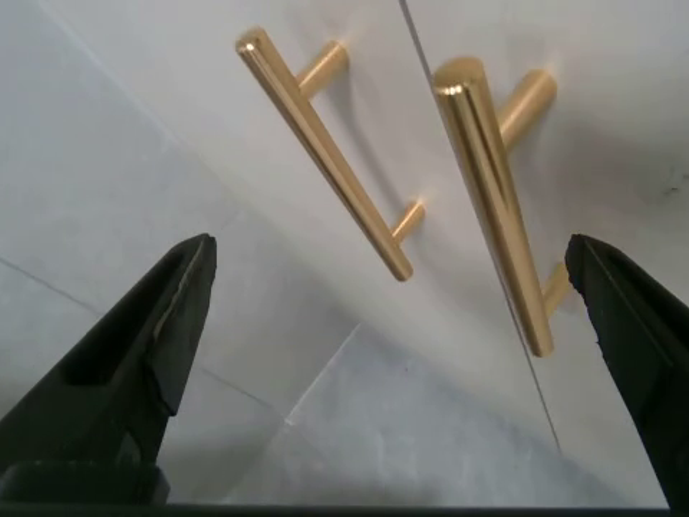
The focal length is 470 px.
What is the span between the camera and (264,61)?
0.463 ft

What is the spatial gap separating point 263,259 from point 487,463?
0.433 meters

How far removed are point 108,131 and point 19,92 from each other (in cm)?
7.6

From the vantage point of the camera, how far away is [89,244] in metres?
0.508

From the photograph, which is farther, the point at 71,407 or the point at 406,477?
the point at 406,477

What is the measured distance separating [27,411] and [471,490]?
0.709 meters

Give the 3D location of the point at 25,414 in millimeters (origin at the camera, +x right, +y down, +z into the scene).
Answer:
(-44, 21, 66)

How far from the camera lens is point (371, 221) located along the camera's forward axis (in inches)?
7.93

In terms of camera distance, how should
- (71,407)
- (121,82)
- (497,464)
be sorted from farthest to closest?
(497,464) > (121,82) > (71,407)

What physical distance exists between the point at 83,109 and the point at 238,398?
1.584ft

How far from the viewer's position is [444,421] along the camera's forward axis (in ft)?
2.394

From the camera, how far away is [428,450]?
0.719m

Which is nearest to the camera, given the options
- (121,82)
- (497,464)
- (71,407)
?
(71,407)

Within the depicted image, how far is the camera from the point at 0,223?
1.473ft

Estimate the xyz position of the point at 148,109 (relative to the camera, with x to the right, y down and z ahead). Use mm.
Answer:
(-197, -150, 481)

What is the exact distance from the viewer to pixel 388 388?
800 mm

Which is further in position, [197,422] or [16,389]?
[197,422]

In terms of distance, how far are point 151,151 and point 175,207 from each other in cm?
7.1

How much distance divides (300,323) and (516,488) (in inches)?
15.61

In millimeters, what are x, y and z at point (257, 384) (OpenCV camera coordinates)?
(-141, 205, 775)

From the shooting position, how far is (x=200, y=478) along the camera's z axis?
787 millimetres

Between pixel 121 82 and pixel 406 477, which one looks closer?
pixel 121 82

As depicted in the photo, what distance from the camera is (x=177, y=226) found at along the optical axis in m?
0.559
